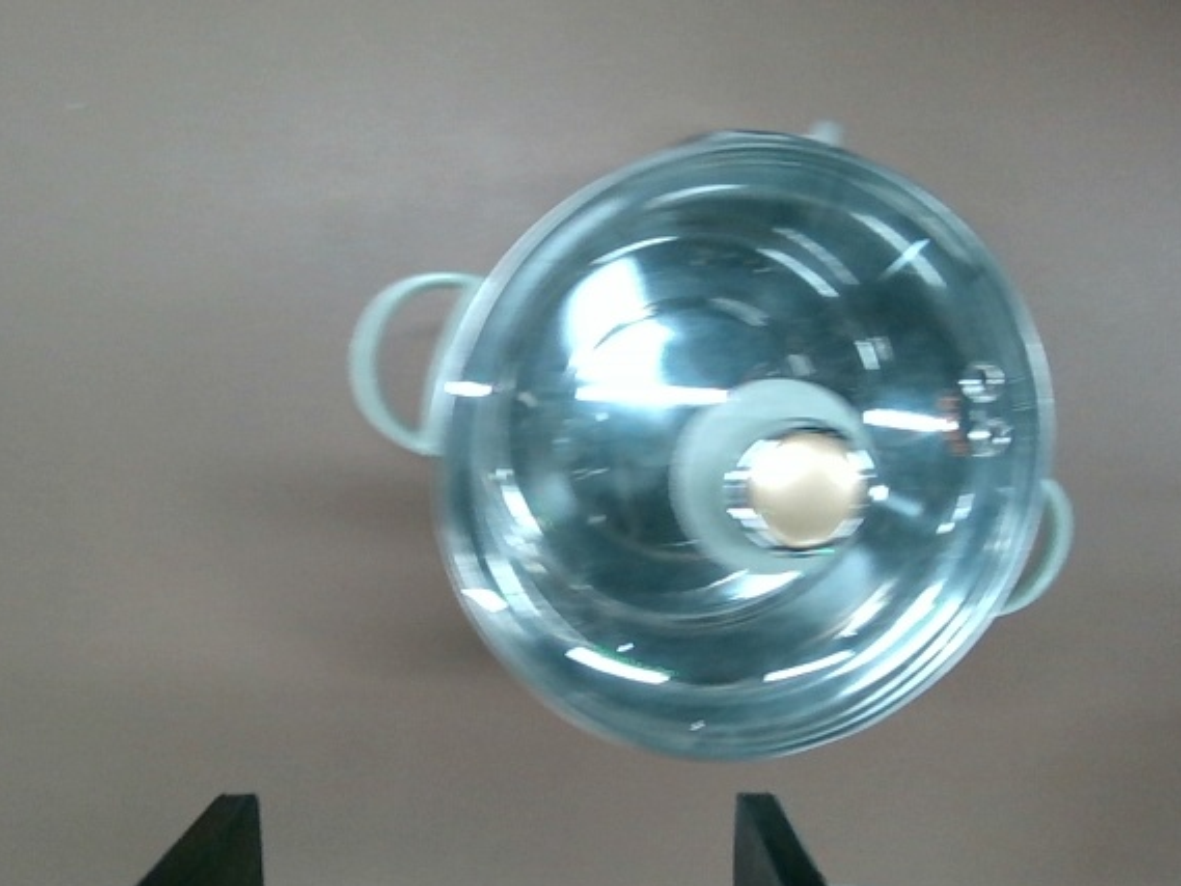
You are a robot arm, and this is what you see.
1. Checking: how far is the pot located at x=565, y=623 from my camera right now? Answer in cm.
Approximately 35.4 cm.
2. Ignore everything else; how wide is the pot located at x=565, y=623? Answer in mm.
Approximately 246 mm.
